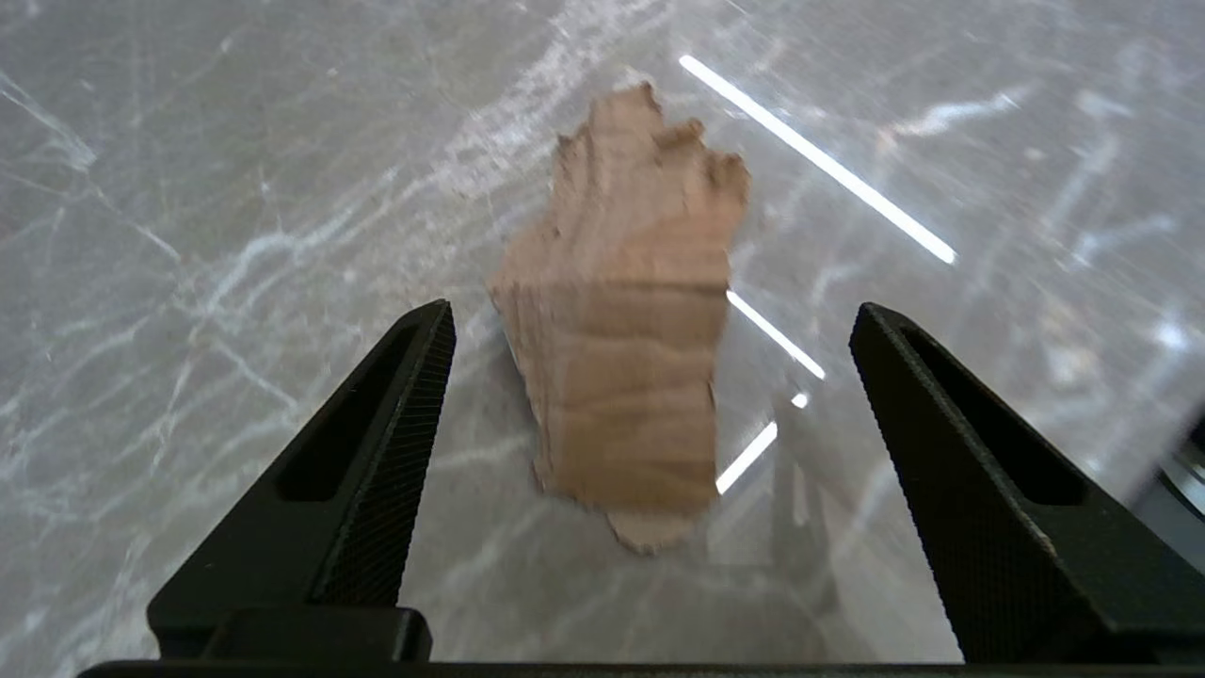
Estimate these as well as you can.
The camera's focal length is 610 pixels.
The breadth of the tan kraft paper scrap at (627, 321) is about 2 inches.
The distance between the lens and the tan kraft paper scrap at (627, 321) is 5 inches.
The maximum extent of the tan kraft paper scrap at (627, 321) is roughly 4 inches.
